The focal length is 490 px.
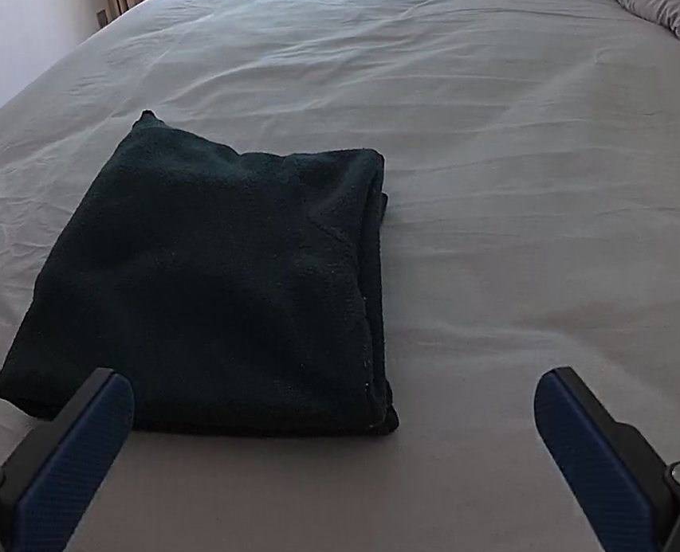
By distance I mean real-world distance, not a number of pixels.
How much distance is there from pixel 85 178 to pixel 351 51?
405 millimetres

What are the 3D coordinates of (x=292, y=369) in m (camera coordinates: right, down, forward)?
(-0.025, 0.051, 0.265)

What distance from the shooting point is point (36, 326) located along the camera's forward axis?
29.6cm

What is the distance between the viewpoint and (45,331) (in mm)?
293

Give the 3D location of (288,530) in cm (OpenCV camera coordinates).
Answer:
(-2.3, 12.1, 20.9)

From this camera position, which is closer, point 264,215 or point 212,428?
point 212,428

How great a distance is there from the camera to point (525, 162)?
1.346ft

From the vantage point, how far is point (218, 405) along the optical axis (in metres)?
0.25

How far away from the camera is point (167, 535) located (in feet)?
0.68

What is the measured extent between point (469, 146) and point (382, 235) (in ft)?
0.51

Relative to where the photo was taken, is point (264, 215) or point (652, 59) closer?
point (264, 215)

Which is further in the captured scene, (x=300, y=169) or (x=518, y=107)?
(x=518, y=107)

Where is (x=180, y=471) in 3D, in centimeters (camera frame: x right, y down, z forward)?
(-8.2, 10.4, 23.3)

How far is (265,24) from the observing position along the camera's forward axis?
2.597 feet

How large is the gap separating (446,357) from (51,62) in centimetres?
218.6

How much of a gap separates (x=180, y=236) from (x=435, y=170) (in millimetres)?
220

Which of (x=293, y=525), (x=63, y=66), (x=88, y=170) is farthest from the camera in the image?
(x=63, y=66)

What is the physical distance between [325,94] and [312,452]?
1.408 ft

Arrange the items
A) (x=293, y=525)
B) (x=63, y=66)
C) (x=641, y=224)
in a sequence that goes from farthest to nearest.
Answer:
1. (x=63, y=66)
2. (x=641, y=224)
3. (x=293, y=525)

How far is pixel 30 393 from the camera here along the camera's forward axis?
25.7 centimetres

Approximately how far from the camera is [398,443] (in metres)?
0.24

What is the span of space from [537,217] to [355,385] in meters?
0.20

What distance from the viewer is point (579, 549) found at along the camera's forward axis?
182 mm
